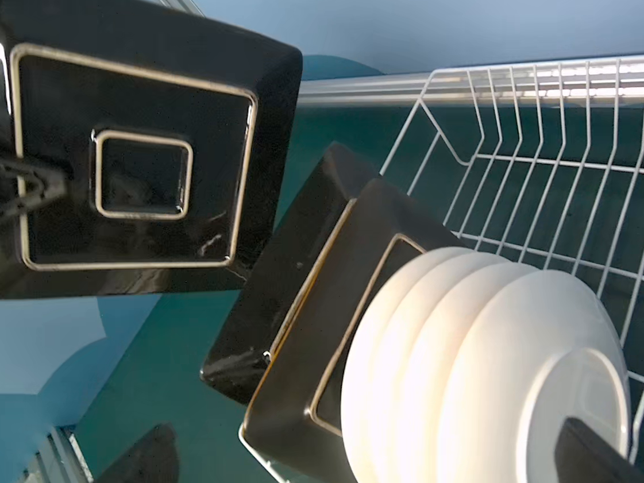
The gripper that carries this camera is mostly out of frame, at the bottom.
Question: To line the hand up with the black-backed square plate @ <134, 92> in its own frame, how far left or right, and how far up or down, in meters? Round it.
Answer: Left by 0.15 meters, then up by 0.05 meters

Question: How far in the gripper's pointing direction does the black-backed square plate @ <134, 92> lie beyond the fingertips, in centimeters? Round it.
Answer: 21 centimeters

